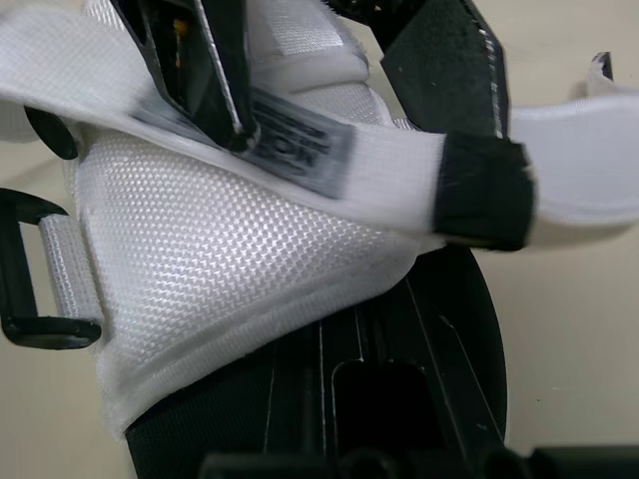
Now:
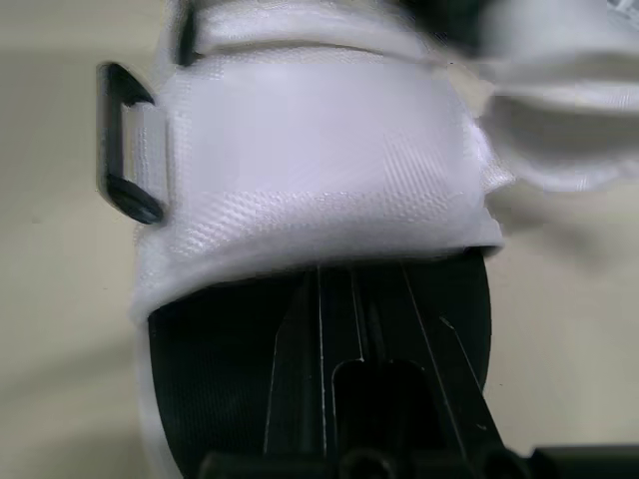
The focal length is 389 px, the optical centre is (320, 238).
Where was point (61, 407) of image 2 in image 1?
out of view
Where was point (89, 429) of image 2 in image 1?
out of view
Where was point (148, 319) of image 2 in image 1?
on the gripper
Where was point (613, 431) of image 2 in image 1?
out of view
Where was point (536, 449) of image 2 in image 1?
on the gripper
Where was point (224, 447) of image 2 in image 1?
on the gripper
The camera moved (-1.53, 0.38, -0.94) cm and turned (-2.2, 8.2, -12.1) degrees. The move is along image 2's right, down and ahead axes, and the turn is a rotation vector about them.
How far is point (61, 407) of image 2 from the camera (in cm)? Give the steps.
In image 1: out of view, so can't triangulate
Depth by eye ≈ 8.0 cm
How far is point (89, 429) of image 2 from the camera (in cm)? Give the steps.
In image 1: out of view, so can't triangulate
Depth by eye ≈ 7.8 cm
